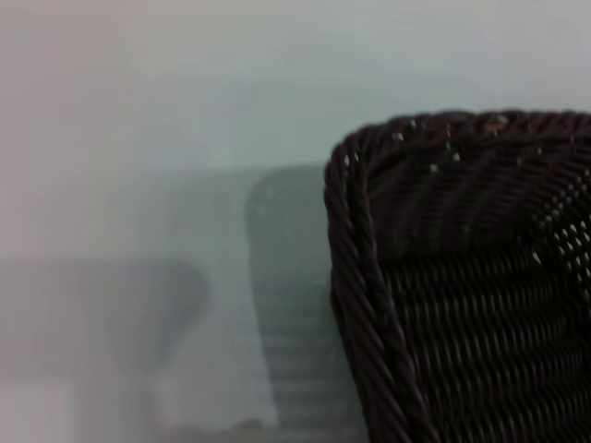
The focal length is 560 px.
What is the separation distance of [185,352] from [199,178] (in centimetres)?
10.5

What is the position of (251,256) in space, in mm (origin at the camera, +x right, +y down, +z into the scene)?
(-22, 19, 328)

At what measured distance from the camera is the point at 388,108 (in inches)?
16.04

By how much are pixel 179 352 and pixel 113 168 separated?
0.114 metres

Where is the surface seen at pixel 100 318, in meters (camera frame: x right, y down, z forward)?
(-0.096, 0.049, 0.289)

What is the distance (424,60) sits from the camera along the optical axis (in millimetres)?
441

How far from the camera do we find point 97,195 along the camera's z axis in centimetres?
31.8

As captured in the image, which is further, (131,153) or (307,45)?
(307,45)

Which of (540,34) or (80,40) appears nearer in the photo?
(80,40)

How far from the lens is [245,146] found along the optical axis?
361mm

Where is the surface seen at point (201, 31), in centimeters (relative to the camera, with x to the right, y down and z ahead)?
(-6.1, -13.4, 39.5)

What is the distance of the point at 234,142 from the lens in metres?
0.360

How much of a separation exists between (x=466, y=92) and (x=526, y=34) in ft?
0.351

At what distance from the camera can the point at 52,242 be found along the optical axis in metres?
0.300

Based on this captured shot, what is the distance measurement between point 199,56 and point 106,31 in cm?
6.0

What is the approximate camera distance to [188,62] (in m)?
0.380

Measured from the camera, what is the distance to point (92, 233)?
0.308m

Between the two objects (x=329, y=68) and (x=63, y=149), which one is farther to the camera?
(x=329, y=68)

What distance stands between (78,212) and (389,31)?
0.911ft

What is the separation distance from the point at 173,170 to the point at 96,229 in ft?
0.190

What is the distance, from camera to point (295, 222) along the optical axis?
1.137ft
